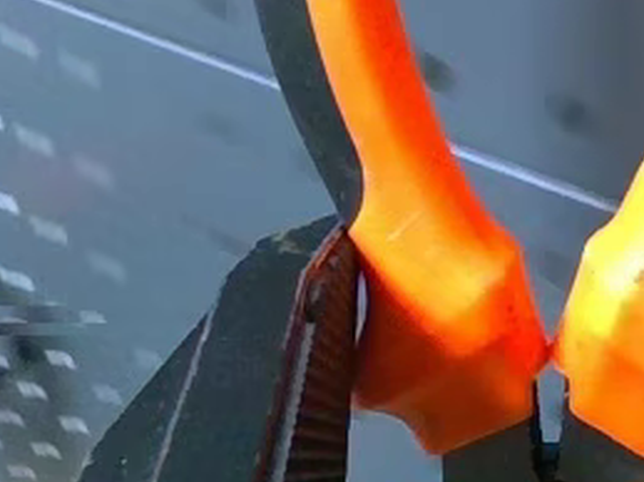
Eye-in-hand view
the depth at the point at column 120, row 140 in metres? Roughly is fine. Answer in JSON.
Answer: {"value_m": 0.22}
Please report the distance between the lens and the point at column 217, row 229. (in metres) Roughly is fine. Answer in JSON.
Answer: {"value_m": 0.21}
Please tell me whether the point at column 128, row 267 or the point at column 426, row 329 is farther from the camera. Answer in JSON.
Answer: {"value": "point at column 128, row 267"}
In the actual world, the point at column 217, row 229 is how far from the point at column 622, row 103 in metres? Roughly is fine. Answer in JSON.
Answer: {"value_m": 0.10}
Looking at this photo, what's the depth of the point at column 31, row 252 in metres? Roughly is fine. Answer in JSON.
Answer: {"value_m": 0.27}
